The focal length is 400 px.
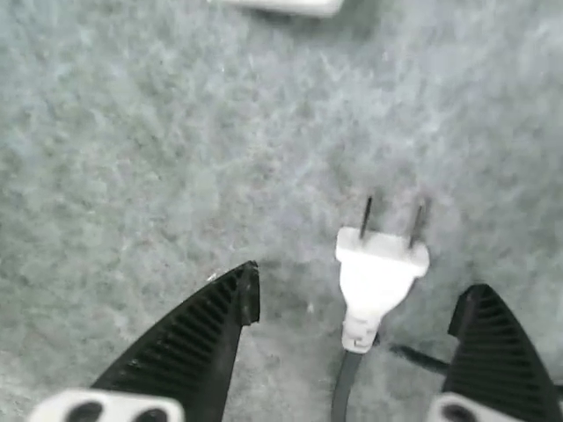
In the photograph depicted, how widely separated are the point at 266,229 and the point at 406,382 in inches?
2.94

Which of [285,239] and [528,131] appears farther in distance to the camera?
[285,239]

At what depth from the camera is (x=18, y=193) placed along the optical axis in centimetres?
12.9

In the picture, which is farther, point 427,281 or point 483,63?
point 427,281

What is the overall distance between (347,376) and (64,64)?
5.11 inches

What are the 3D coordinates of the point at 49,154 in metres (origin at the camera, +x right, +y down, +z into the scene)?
(-0.073, -0.017, 0.121)

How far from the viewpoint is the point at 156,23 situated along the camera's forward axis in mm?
98

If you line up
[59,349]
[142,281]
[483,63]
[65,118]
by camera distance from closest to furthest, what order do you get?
[483,63]
[65,118]
[142,281]
[59,349]

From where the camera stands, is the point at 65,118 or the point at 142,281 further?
the point at 142,281

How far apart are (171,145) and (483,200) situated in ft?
0.28

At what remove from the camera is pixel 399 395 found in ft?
0.47

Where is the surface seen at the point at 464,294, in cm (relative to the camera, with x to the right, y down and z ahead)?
(4.9, 2.4, 11.3)

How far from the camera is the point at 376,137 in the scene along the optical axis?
0.10 m

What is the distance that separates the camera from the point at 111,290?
14.1 cm

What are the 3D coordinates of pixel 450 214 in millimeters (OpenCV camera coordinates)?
(44, 1, 108)

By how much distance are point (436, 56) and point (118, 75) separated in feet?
0.27

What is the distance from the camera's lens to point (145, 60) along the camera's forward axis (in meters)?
0.10

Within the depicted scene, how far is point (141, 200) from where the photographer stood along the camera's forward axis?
12.3cm

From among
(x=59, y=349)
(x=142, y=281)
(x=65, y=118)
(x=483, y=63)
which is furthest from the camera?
(x=59, y=349)

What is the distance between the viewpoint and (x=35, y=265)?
5.58 inches

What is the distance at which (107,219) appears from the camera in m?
0.13

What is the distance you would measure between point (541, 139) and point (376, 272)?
0.05 meters
